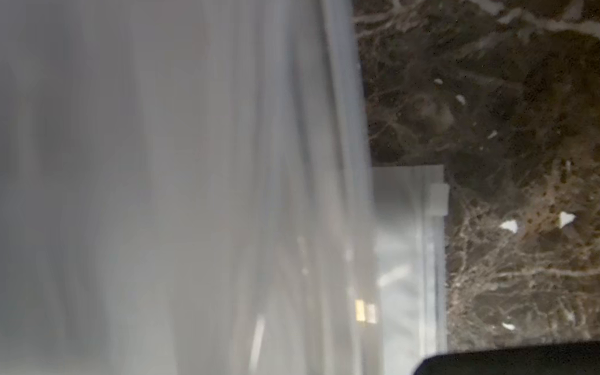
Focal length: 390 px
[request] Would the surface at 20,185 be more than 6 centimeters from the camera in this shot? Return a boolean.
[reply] True
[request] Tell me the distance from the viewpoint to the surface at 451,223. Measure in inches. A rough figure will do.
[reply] Roughly 7 inches.
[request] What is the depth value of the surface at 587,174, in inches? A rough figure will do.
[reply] Roughly 8 inches.
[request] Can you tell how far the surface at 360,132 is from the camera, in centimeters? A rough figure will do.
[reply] Roughly 16 centimeters.
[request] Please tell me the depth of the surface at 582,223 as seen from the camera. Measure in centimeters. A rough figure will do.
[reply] Roughly 21 centimeters.
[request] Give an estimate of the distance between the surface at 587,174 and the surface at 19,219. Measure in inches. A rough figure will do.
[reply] Roughly 9 inches.
